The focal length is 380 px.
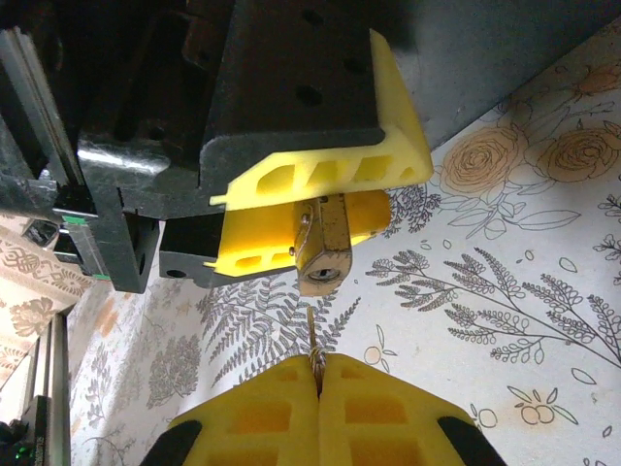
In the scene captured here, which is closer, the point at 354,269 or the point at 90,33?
the point at 90,33

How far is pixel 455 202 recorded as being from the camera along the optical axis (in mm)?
176

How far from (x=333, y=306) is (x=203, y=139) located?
14.0cm

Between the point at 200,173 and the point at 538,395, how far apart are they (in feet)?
0.384

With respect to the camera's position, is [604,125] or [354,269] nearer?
[604,125]

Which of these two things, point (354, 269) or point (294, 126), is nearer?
point (294, 126)

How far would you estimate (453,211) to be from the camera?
6.84 inches

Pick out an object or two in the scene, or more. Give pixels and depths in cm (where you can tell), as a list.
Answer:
- small brass padlock (325, 248): 8.9 cm
- thin key (312, 335)

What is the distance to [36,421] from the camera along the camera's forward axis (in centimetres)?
37.8

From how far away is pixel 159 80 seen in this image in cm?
7.6

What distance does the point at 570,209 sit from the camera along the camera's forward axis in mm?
138

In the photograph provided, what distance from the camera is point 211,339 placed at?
25.4cm

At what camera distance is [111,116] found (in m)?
0.066

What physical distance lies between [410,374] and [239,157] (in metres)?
0.114

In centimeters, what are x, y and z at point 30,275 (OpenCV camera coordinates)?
(-43.7, 6.6, 57.8)

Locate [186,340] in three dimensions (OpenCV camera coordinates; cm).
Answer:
(-9.3, 7.9, 27.6)

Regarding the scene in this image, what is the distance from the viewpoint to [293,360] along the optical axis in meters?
0.086

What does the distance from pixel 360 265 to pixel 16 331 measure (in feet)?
2.088
